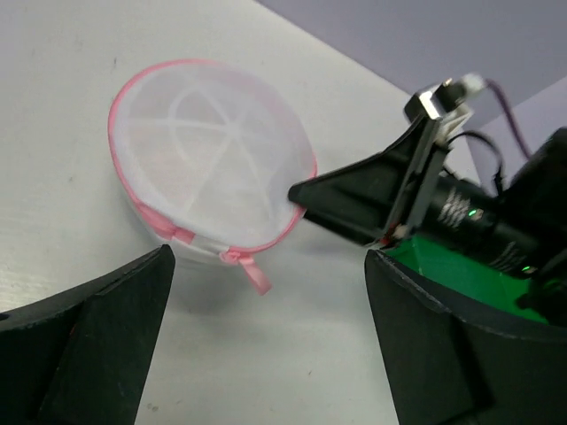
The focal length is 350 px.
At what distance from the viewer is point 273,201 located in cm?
26.4

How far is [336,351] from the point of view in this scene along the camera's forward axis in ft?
1.33

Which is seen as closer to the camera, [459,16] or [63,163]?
[63,163]

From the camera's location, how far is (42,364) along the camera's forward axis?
70 millimetres

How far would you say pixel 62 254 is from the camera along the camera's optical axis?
0.29 metres

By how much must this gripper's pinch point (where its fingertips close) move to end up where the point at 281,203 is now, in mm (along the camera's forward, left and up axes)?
(118, -5, 27)

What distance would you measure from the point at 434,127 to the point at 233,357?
271 mm

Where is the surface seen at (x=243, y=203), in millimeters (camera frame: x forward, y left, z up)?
(249, 28, 8)

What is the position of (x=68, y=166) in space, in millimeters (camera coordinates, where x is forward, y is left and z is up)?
(321, 200, 46)

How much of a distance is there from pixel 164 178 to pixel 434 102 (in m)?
0.22

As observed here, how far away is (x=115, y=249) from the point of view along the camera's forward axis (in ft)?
1.04

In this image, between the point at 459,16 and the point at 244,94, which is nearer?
the point at 244,94

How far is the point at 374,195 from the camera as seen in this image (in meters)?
0.26

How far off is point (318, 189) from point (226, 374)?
199 millimetres

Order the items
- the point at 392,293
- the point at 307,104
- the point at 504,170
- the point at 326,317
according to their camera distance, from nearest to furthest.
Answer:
the point at 392,293 < the point at 326,317 < the point at 307,104 < the point at 504,170

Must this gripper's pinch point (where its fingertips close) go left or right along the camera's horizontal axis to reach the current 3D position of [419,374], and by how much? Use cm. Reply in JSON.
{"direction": "right", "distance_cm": 4.3}

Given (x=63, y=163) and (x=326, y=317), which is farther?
(x=326, y=317)

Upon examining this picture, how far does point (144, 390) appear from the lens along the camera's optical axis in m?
0.29

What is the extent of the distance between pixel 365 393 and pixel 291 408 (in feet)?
0.34

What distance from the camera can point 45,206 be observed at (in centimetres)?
29.7

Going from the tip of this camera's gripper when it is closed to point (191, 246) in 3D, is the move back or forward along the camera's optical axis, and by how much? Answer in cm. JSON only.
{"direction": "forward", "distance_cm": 8.6}

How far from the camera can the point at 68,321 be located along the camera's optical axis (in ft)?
0.26

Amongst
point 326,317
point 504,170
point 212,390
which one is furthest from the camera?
point 504,170

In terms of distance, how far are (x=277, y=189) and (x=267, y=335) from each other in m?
0.18

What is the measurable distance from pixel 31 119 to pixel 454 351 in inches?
15.12

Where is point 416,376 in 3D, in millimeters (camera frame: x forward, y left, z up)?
(94, -37, -44)

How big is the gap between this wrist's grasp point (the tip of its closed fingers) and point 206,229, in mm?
91
